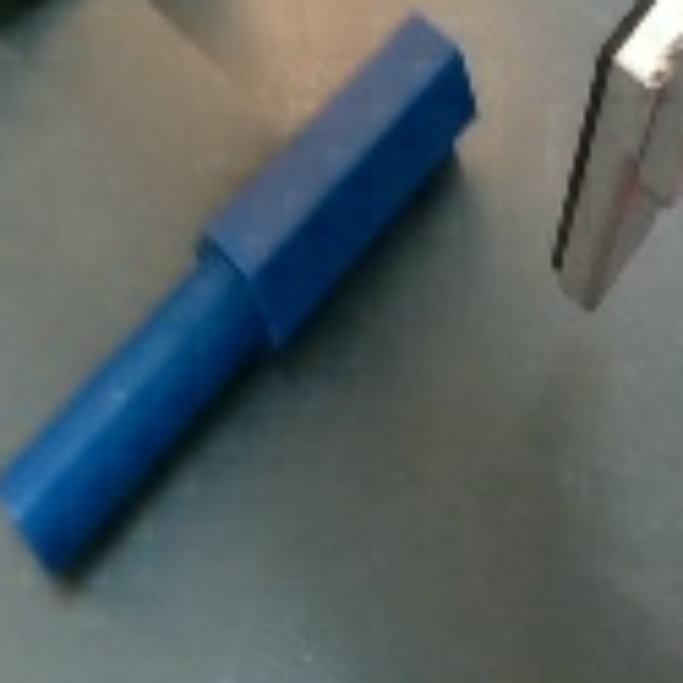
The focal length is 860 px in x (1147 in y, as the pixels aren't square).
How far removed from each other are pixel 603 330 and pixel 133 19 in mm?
116

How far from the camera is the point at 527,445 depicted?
14.8 centimetres

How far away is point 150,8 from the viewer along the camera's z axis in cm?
19.5

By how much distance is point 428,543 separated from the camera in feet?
0.467

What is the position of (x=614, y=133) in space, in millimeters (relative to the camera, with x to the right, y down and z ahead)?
(36, -21, 111)

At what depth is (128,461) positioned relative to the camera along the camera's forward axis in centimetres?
13.6

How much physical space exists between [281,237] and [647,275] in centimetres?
7.1

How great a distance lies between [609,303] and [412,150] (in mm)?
43

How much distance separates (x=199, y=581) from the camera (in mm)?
141

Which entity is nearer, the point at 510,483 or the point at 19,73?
the point at 510,483

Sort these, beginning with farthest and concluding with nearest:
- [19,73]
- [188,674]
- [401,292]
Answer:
1. [19,73]
2. [401,292]
3. [188,674]

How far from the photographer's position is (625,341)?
156 millimetres

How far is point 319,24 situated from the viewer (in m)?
0.191

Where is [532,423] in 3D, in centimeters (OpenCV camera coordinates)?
(3.3, 1.1, 15.0)

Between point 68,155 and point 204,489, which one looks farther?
point 68,155

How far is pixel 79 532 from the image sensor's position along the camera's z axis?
134 millimetres

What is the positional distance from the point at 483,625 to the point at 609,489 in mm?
28

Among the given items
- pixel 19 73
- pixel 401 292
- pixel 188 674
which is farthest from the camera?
pixel 19 73

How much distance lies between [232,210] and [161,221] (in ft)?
0.099

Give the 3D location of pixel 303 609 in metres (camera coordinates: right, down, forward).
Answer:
(-0.006, 0.032, 0.139)

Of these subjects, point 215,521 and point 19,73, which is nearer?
point 215,521

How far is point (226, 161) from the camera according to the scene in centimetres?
17.6

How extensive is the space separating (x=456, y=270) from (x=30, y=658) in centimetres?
8.9
